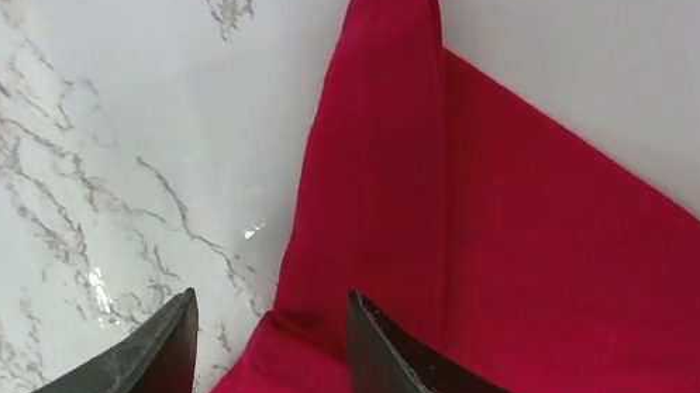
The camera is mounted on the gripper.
Would the tool's pointing direction hit within 0.03 m of the red cloth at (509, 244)?
[A] Yes [B] No
[B]
What's the remaining forward stroke to the red cloth?
0.010 m
